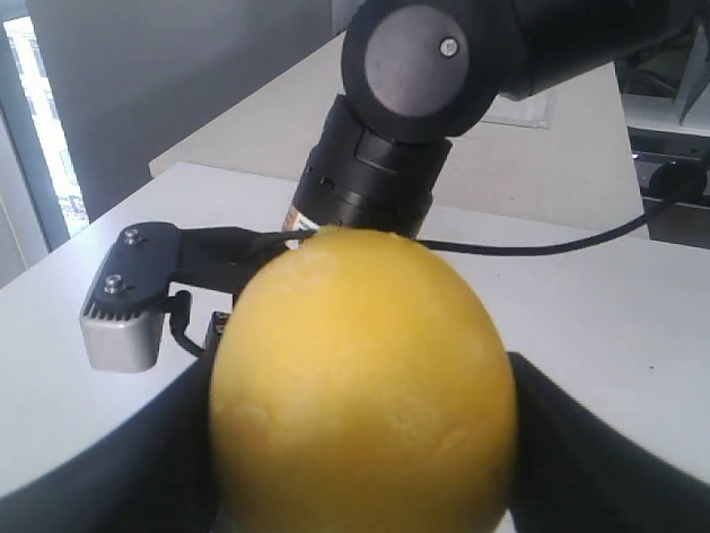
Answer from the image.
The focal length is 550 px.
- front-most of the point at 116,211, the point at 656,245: the point at 656,245
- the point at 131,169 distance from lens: 111.1 cm
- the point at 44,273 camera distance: 65.1 cm
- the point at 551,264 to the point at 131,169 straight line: 84.5 cm
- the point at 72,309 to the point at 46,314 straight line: 2.5 cm
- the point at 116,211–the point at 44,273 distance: 14.8 cm
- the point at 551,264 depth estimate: 63.5 cm
